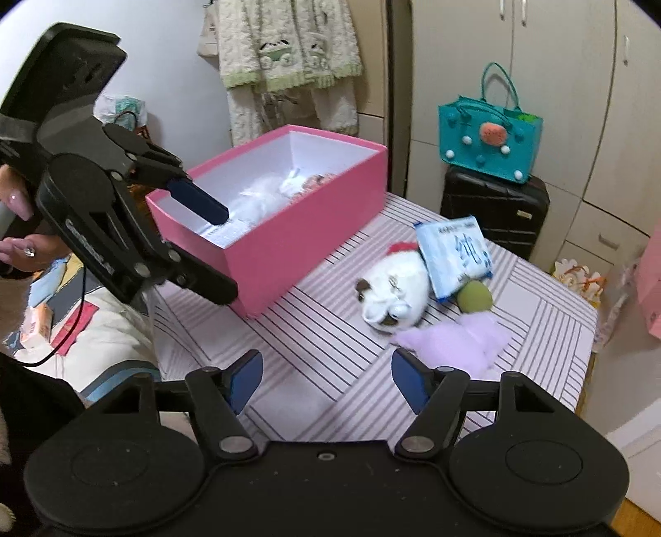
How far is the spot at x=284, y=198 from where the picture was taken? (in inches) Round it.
18
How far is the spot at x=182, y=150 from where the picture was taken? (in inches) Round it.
54
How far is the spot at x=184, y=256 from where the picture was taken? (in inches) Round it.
6
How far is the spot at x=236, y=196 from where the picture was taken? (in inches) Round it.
19
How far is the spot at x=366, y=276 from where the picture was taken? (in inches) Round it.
12
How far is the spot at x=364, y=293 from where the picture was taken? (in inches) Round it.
12
